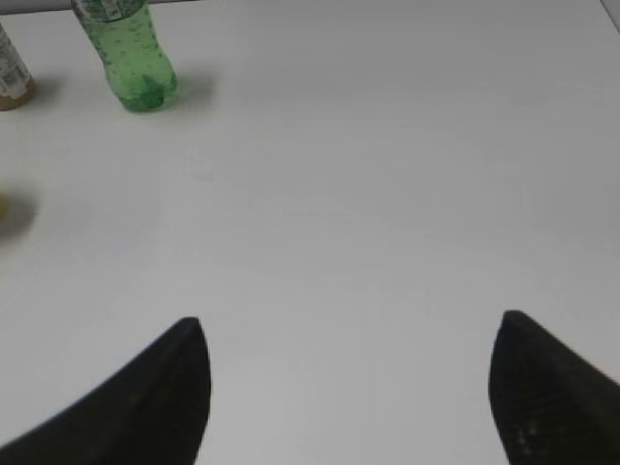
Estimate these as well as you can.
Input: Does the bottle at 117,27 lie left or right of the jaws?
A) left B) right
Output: A
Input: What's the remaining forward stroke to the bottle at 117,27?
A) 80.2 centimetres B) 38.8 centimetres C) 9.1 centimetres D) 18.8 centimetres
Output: B
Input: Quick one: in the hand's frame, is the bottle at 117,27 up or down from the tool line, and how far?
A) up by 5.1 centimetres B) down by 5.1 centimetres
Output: A
